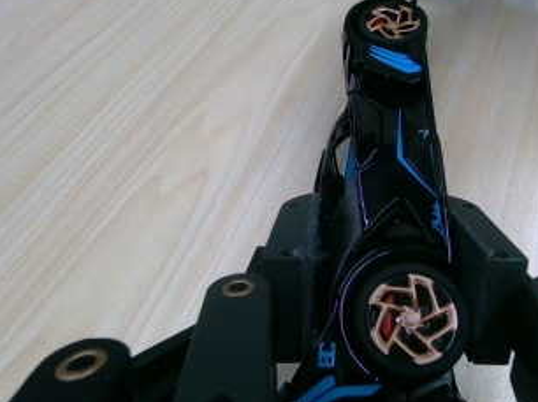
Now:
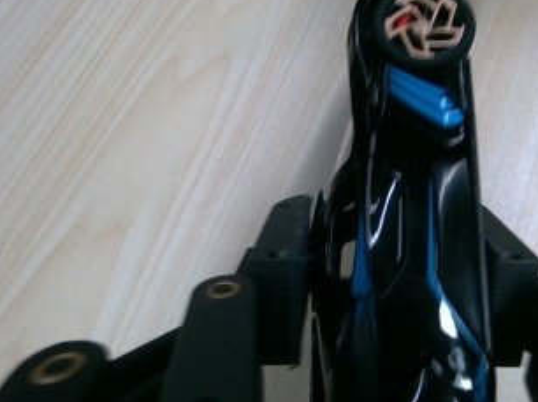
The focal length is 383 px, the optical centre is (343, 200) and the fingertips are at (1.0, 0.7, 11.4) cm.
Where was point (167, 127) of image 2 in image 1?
[143, 238]
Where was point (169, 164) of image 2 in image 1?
[140, 273]
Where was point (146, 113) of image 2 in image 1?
[125, 225]
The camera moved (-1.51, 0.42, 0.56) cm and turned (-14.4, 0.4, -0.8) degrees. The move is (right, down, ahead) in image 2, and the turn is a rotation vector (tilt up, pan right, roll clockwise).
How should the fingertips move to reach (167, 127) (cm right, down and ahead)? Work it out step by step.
Same point in image 1: (143, 238)
Lens distortion: small
With the camera's turn undone = (143, 238) rotated by (14.4, -0.4, 0.8) degrees = (138, 138)
Parallax in x = 138 − 167 = -29 px
Pixels from centre = 138 − 343 = -205 px
Depth = (focal length × move right − pixels from centre × move ahead) / parallax = (383 × (-1.51) − (-205) × 0.56) / (-29) = (-578.33 − (-114.8)) / (-29) = -463.53 / (-29) = 16.0 cm
Right of the camera = (x − centre x) × depth / focal length = (167 − 343) × 16.0 / 383 = -7.4 cm
Down from the camera = (y − centre y) × depth / focal length = (127 − 200) × 16.0 / 383 = -3.0 cm
Offset = (right, down, depth) − fingertips = (-7.4, -3.0, 16.0) − (1.0, 0.7, 11.4) = (-8.4, -3.7, 4.6) cm
If I closed now, would that point be between the fingertips? no
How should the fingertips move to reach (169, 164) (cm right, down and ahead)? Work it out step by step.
Same point in image 1: (140, 273)
Lens distortion: small
With the camera's turn undone = (140, 273) rotated by (14.4, -0.4, 0.8) degrees = (139, 173)
Parallax in x = 139 − 169 = -30 px
Pixels from centre = 139 − 343 = -204 px
Depth = (focal length × move right − pixels from centre × move ahead) / parallax = (383 × (-1.51) − (-204) × 0.56) / (-30) = (-578.33 − (-114.24)) / (-30) = -464.09 / (-30) = 15.5 cm
Right of the camera = (x − centre x) × depth / focal length = (169 − 343) × 15.5 / 383 = -7.0 cm
Down from the camera = (y − centre y) × depth / focal length = (164 − 200) × 15.5 / 383 = -1.5 cm
Offset = (right, down, depth) − fingertips = (-7.0, -1.5, 15.5) − (1.0, 0.7, 11.4) = (-8.0, -2.2, 4.1) cm
If I closed now, would that point be between the fingertips? no
